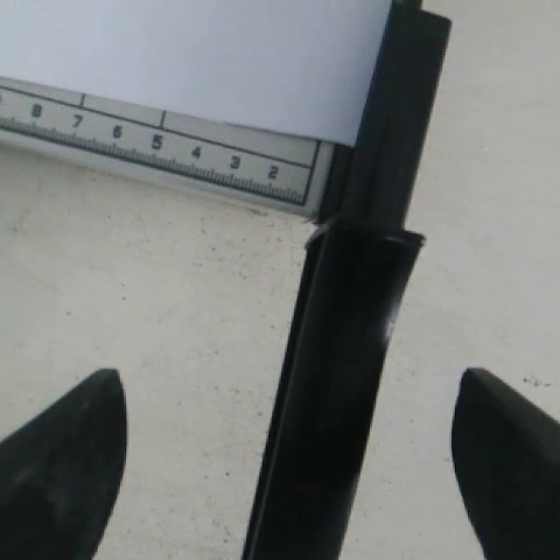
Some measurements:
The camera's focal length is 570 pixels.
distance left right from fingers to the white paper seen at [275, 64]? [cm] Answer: Left: 0.4 centimetres.
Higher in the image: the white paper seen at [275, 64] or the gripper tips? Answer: The white paper seen at [275, 64].
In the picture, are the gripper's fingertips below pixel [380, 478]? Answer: No.
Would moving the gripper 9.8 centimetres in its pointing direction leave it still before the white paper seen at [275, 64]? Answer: No.
